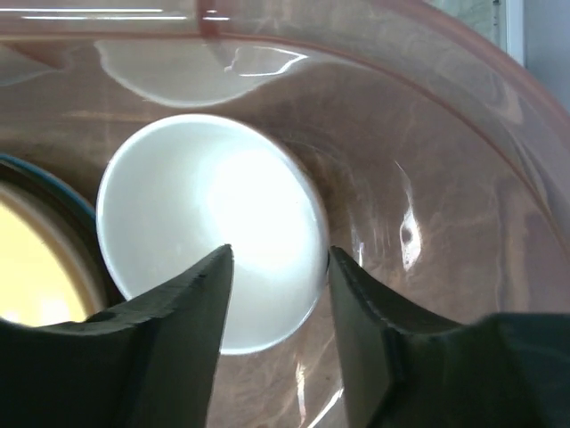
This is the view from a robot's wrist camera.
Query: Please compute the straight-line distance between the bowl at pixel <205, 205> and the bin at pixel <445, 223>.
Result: roughly 6.1 inches
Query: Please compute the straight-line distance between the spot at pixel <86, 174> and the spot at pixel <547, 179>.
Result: roughly 11.8 inches
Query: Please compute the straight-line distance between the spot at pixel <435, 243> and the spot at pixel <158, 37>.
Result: roughly 8.7 inches
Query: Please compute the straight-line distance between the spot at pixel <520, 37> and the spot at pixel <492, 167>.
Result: roughly 3.1 inches
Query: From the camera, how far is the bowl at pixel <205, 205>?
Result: The bowl at pixel <205, 205> sits about 7.5 inches away.
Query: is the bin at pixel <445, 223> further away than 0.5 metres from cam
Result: No
